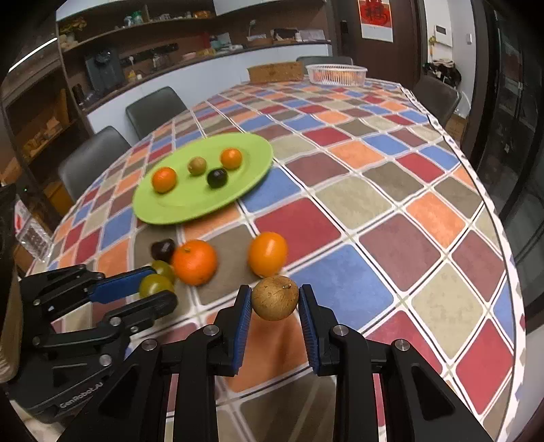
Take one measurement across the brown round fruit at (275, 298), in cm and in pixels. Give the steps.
Actual size ≈ 2.7 cm
Edge pixels: (275, 275), (275, 321)
Apparent size = 321 - 275 = 46 px
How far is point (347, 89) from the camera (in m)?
0.593
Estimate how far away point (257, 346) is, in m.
0.138
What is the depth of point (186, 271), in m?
0.159
